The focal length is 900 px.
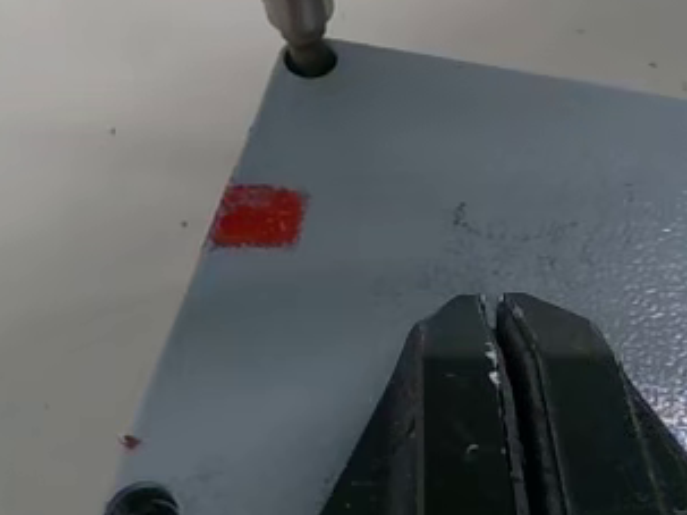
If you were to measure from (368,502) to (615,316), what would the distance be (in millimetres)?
43

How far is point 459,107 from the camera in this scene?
0.379 feet

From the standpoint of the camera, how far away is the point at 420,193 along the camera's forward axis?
10.8 cm

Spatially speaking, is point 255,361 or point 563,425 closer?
point 563,425

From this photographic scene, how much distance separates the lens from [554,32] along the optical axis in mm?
196

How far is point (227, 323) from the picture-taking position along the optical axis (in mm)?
100

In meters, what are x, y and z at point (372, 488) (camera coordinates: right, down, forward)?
(0.002, 0.018, 0.071)

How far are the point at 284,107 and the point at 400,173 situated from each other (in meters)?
0.018

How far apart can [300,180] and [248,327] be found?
0.068 ft

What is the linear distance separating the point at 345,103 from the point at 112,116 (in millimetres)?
83

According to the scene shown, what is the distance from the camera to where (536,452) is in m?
0.070

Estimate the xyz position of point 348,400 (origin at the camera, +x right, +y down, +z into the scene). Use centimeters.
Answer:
(0.1, 1.5, 9.4)

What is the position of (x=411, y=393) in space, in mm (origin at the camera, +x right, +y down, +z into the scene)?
(6, 12, 81)

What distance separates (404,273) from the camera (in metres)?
0.103

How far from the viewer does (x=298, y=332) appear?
0.099 meters

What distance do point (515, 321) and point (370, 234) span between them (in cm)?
2.2

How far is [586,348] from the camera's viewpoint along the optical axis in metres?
0.086

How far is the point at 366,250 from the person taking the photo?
105mm

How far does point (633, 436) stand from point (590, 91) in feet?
0.195

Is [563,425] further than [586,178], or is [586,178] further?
[586,178]
